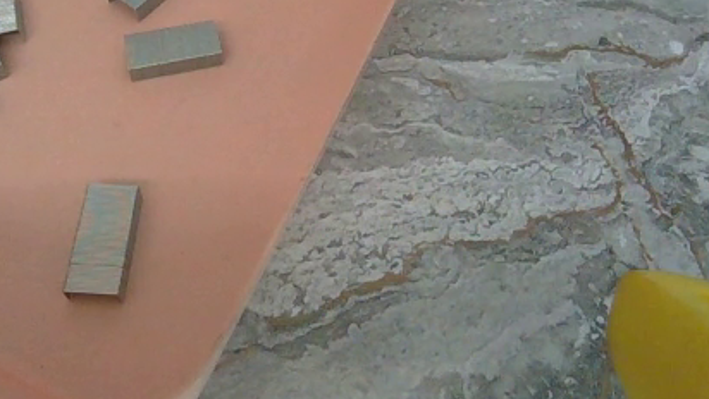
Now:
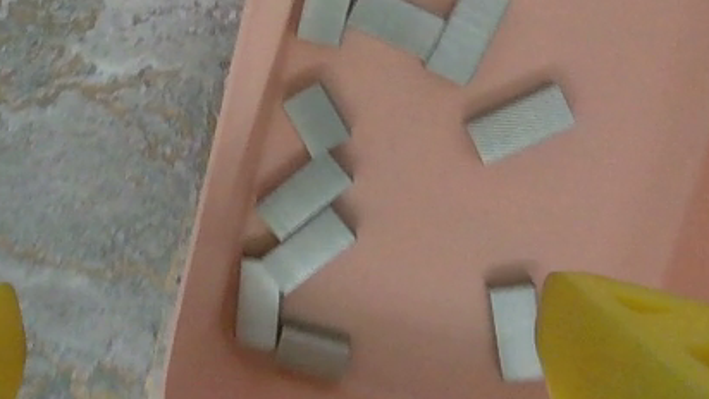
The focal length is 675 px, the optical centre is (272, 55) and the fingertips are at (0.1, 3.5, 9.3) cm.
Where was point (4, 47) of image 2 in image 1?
out of view
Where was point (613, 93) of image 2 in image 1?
[264, 45]
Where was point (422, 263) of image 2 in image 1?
[36, 158]
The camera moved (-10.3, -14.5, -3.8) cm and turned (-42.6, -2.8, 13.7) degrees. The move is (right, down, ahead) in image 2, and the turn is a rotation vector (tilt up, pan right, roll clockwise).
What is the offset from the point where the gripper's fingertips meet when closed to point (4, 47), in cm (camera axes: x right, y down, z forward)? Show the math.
Same point in image 1: out of view, so can't triangulate
Depth ≈ 20.1 cm
Right of the camera = (x − centre x) × depth ÷ focal length = (4 − 272) × 20.1 ÷ 675 = -8.0 cm
Down from the camera = (y − centre y) × depth ÷ focal length = (47 − 55) × 20.1 ÷ 675 = -0.2 cm
From the fingertips = (right, down, depth) − fingertips = (-8.0, -0.2, 20.1) − (0.1, 3.5, 9.3) = (-8.1, -3.7, 10.8) cm
Is that point where the fingertips would close? no
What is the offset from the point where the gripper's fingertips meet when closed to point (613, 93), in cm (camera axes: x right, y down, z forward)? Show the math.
Same point in image 1: (264, 45)
Lens distortion: small
Corrected for the turn = (264, 45) rotated by (42.6, 2.8, -13.7) degrees = (221, -579)
Shift in y = -579 − 93 = -672 px
Pixels from centre = -579 − 55 = -634 px
Depth = (focal length × move down − pixels from centre × move ahead) ÷ shift = (675 × (-14.5) − (-634) × (-3.8)) ÷ (-672) = (-9787.5 − 2409.2) ÷ (-672) = -12196.7 ÷ (-672) = 18.1 cm
Right of the camera = (x − centre x) × depth ÷ focal length = (613 − 272) × 18.1 ÷ 675 = 9.1 cm
Down from the camera = (y − centre y) × depth ÷ focal length = (93 − 55) × 18.1 ÷ 675 = 1.0 cm
From the fingertips = (right, down, depth) − fingertips = (9.1, 1.0, 18.1) − (0.1, 3.5, 9.3) = (9.0, -2.5, 8.8) cm
Is that point where the fingertips would close? no
